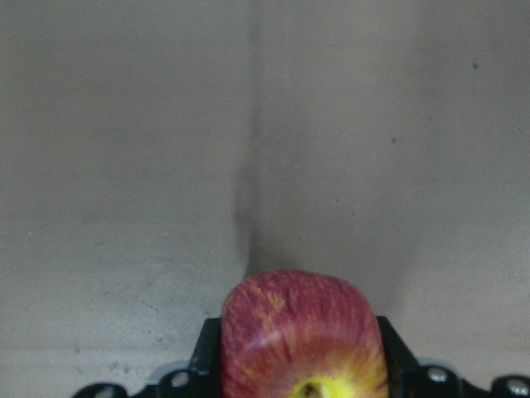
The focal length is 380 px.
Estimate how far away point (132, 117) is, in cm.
16.9
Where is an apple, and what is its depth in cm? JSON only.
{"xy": [301, 336], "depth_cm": 12.1}
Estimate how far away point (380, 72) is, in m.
0.167
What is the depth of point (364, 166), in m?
0.171
